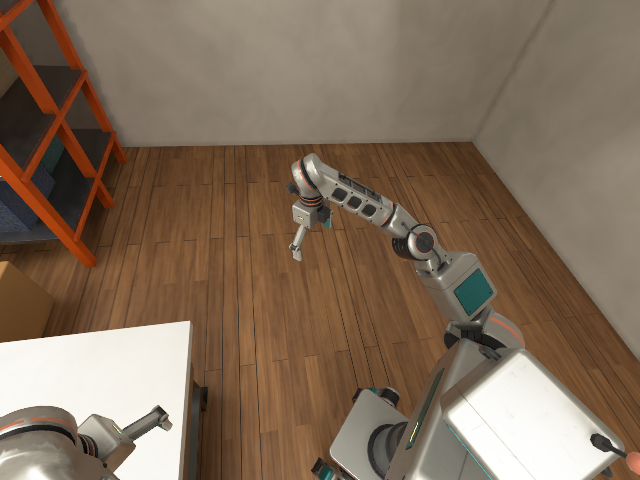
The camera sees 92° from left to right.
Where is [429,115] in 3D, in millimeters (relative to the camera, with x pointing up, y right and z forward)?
(1330, 1170, 3295)

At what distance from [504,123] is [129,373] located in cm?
372.9

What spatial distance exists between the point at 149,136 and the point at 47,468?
321.0 centimetres

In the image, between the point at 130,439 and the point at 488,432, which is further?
the point at 488,432

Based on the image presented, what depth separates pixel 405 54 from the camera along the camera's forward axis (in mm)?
2741

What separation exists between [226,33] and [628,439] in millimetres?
3848

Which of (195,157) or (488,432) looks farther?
(195,157)

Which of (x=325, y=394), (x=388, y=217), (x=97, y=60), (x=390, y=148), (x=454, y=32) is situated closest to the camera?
(x=388, y=217)

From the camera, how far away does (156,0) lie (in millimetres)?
2148

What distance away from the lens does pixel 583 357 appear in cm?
216.2

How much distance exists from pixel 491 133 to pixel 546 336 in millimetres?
2203

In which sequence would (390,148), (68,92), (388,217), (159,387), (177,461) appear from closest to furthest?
(388,217) → (177,461) → (159,387) → (68,92) → (390,148)

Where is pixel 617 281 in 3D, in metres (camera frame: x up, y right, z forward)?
(-0.307, 2.204, 2.285)

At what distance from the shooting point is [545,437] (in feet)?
1.447

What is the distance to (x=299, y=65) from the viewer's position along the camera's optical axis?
2658 mm

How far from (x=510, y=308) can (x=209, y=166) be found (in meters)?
2.841

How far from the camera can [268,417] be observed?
5.697ft

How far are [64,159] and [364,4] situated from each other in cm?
257.5

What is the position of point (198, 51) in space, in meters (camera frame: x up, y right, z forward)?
(1.491, -0.961, 2.440)

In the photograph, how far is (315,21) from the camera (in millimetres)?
2417

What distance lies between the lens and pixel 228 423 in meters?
1.698

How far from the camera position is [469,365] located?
0.743 m

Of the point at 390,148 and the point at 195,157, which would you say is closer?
the point at 195,157
